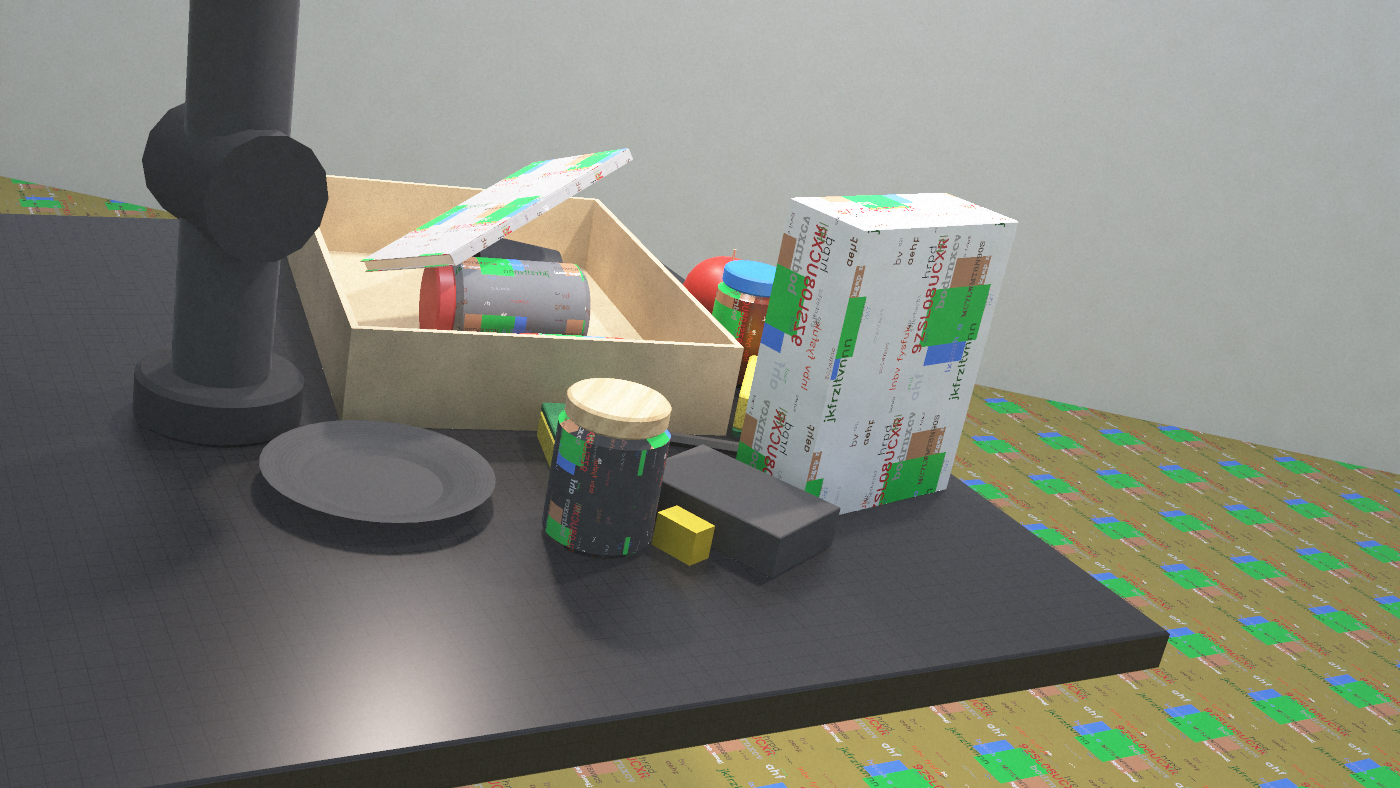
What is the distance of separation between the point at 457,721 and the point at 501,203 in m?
0.588

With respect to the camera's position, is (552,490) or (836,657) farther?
(552,490)

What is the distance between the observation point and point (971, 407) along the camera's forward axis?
3.481m

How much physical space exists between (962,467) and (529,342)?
84.93 inches

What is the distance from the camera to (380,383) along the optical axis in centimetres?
105.7

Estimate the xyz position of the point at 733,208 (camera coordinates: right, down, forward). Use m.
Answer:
(0.081, -0.446, 3.564)

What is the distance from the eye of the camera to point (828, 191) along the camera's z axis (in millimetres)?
3524

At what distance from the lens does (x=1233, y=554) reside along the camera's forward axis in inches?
116.50

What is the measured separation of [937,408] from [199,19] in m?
0.574

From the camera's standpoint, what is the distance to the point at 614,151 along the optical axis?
126.6cm

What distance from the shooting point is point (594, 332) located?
133.4 centimetres

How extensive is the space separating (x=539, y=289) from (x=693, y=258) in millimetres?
2430

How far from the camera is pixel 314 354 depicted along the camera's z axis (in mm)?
1173

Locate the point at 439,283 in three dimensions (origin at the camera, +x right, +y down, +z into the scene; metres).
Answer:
(-0.206, -0.088, 1.175)

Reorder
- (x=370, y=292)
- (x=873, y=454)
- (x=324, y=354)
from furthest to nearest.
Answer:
(x=370, y=292) → (x=324, y=354) → (x=873, y=454)

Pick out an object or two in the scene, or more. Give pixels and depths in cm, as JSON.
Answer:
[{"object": "plate", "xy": [377, 471], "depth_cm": 99.4}, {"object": "box", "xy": [748, 510], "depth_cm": 98.2}]

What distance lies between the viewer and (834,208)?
3.301ft

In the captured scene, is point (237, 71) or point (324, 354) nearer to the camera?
point (237, 71)
